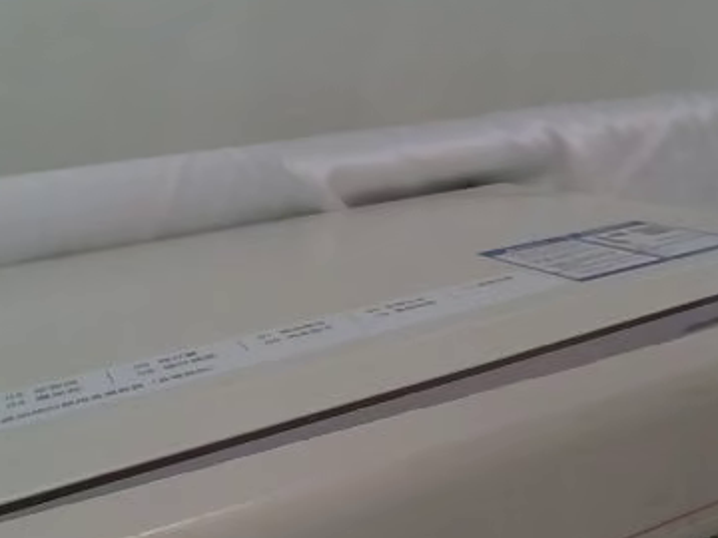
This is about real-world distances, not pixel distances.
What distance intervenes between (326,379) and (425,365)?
2.7 cm

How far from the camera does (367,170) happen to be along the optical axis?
0.490 m

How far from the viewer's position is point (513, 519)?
0.573 ft

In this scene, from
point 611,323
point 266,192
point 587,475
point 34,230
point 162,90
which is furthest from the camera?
point 162,90

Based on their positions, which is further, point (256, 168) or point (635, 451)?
point (256, 168)

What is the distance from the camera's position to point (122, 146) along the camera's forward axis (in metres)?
0.535

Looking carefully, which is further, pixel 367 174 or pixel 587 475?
pixel 367 174

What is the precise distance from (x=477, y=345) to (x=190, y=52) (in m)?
0.393

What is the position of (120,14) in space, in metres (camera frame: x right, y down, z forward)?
(-0.150, -0.161, 0.520)

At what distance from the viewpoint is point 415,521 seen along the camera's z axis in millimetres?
168

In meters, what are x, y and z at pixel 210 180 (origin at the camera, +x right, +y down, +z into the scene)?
(-0.082, -0.049, 0.451)

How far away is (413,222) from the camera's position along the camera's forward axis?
1.394 feet

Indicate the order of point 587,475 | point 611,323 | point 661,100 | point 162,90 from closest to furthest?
point 587,475, point 611,323, point 162,90, point 661,100

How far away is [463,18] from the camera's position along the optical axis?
64.8 cm

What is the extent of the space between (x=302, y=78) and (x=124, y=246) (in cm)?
21.8

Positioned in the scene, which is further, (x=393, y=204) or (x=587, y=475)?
(x=393, y=204)

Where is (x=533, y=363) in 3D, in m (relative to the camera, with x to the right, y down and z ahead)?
(0.047, 0.026, 0.212)

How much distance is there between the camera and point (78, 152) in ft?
1.713

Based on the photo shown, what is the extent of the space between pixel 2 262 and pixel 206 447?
26.9cm

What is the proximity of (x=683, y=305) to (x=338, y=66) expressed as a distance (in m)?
0.411

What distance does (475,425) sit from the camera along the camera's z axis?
0.177 m

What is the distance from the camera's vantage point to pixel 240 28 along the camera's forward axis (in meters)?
0.559

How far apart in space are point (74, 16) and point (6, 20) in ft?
0.127
